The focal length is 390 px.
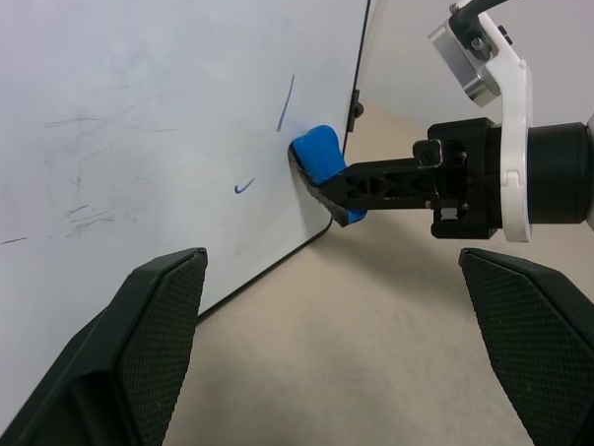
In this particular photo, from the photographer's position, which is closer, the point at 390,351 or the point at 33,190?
the point at 33,190

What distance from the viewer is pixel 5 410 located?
13.0 centimetres

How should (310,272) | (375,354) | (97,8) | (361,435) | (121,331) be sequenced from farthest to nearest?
(310,272) → (375,354) → (361,435) → (97,8) → (121,331)

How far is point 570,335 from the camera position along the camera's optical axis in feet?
0.211

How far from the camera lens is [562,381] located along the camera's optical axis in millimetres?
66

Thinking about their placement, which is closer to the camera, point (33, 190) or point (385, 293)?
point (33, 190)

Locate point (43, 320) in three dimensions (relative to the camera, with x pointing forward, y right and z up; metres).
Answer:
(0.132, -0.087, -0.034)

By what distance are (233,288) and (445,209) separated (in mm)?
132

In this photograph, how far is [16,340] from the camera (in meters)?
0.126

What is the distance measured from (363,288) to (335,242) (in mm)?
54

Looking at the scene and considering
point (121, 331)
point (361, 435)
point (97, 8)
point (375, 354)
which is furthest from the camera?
point (375, 354)

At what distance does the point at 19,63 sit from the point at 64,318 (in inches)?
3.39

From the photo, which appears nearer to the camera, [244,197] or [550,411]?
[550,411]

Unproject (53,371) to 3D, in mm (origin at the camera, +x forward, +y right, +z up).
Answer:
(59, -38, -23)

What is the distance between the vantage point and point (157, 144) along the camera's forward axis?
15.0 cm

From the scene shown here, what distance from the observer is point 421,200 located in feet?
0.697

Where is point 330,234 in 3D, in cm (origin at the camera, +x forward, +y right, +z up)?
(33.7, 2.9, -1.0)

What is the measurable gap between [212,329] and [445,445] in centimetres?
14.0

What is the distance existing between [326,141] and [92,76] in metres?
0.151

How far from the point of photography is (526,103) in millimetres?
174

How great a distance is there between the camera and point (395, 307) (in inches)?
11.06

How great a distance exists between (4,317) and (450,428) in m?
0.213

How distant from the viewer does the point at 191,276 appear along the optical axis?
0.094 meters
